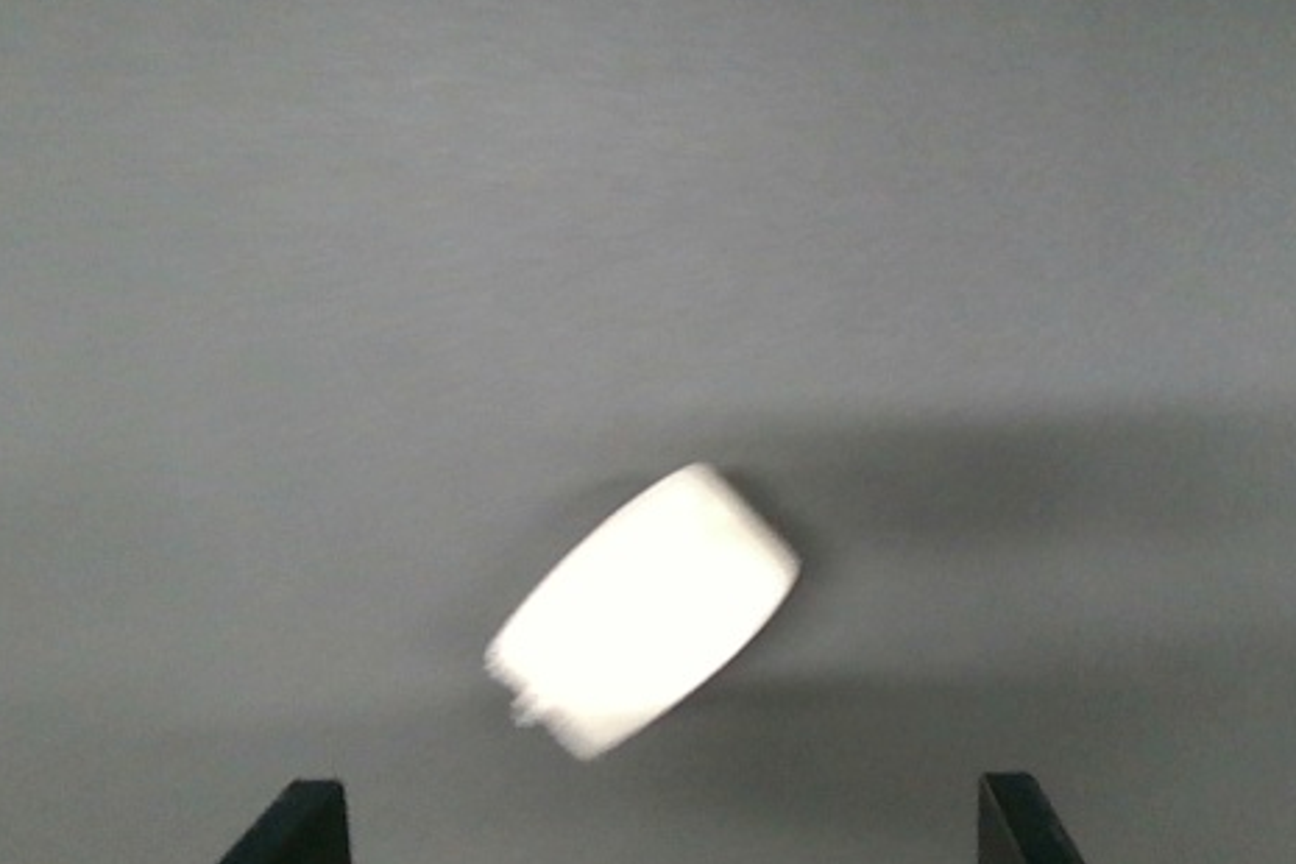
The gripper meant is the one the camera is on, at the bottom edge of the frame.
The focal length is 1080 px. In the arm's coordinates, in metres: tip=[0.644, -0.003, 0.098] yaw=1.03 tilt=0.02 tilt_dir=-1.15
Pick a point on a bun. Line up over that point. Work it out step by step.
Bun: pixel (642, 611)
Spot straight below the gripper: (691, 693)
Gap right in the image: about -0.010 m
Gap up in the image: about 0.019 m
Image right, in the arm's axes = (cos(yaw), sin(yaw)) = (cos(1.03), sin(1.03)) = (0.515, 0.857)
Image up, in the arm's axes = (-sin(yaw), cos(yaw)) = (-0.857, 0.515)
Move = gap right * image right + gap up * image up = -0.010 * (0.515, 0.857) + 0.019 * (-0.857, 0.515) = (-0.021, 0.001) m
Target = tip + move = (0.644, -0.003) + (-0.021, 0.001) = (0.623, -0.002) m
Distance to move = sqrt((-0.021)^2 + 0.001^2) = 0.021 m
Lined up before moving (within 0.02 m)? 0.021 >= 0.02, so no
